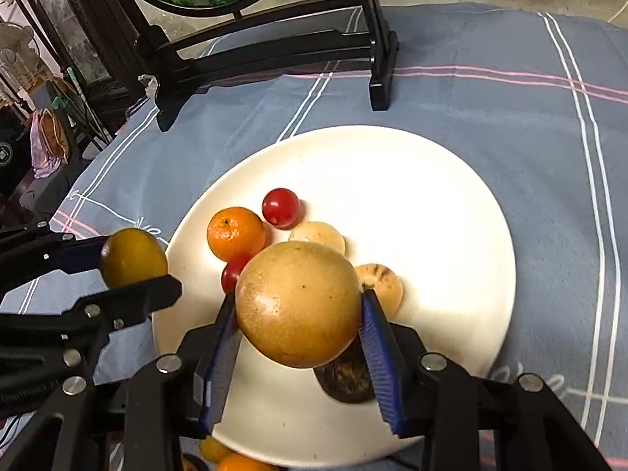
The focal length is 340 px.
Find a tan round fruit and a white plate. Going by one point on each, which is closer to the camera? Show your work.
Tan round fruit: pixel (296, 292), depth ≈ 10.3 cm
White plate: pixel (406, 204), depth ≈ 24.1 cm
Depths: 10.3 < 24.1
Closer to the camera: tan round fruit
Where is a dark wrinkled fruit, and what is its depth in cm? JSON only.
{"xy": [345, 379], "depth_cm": 16.5}
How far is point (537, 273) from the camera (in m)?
0.18
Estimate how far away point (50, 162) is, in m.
1.63
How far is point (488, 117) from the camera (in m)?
0.27
